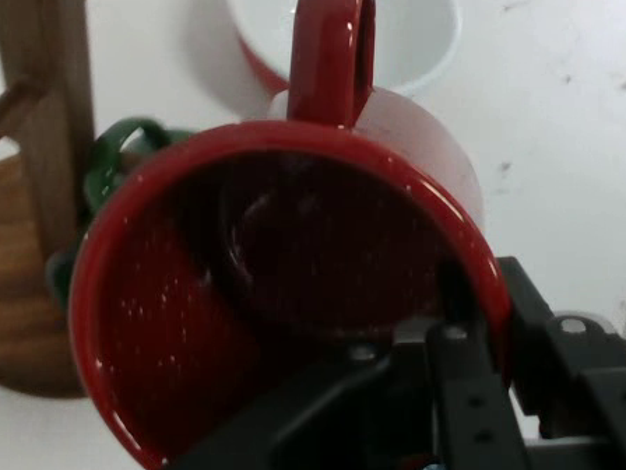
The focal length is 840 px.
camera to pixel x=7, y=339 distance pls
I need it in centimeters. Around 43.6 cm.
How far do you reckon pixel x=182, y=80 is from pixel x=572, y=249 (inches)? Around 10.8 in.
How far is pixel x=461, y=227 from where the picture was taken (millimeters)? Around 164 mm.
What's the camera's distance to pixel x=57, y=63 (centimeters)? Around 27.0 cm.
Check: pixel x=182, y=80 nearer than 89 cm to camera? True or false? True.
